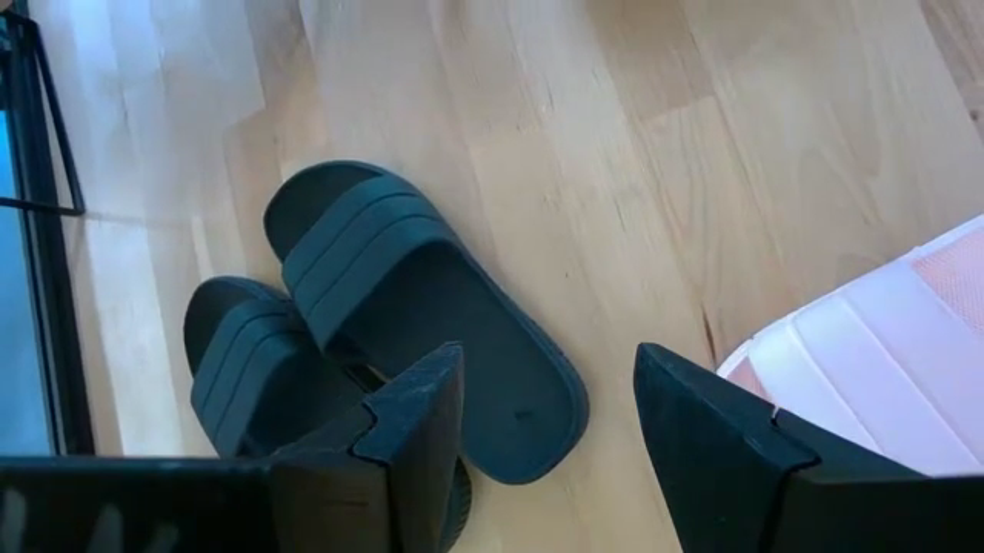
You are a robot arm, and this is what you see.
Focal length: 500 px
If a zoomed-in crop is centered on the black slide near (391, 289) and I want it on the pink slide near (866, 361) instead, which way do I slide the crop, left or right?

Right

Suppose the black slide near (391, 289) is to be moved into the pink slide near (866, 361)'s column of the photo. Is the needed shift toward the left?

No

